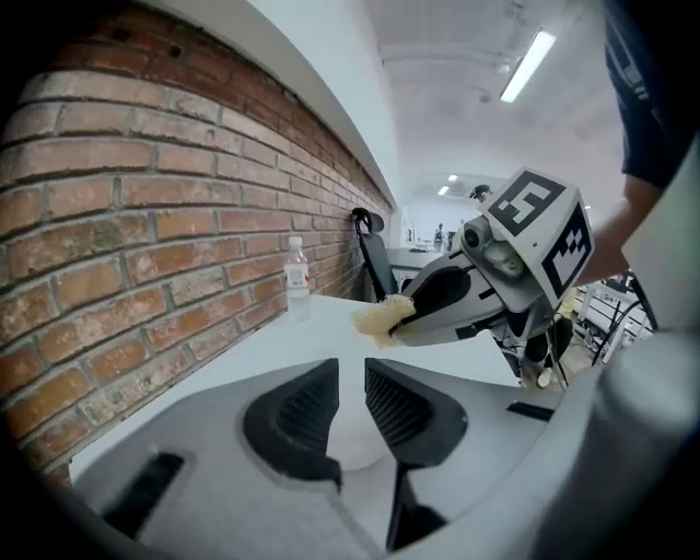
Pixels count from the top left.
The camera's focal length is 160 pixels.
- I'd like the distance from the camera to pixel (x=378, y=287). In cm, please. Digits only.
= 85.1
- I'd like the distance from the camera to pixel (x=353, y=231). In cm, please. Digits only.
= 103.4
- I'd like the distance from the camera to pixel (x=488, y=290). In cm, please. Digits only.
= 10.8
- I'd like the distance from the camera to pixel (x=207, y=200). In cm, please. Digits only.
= 24.1
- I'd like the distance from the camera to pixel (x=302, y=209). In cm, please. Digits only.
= 52.7
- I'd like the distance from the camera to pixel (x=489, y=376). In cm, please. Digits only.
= 23.7
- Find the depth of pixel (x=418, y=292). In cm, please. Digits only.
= 16.7
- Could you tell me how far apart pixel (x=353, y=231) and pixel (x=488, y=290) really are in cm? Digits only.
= 98.1
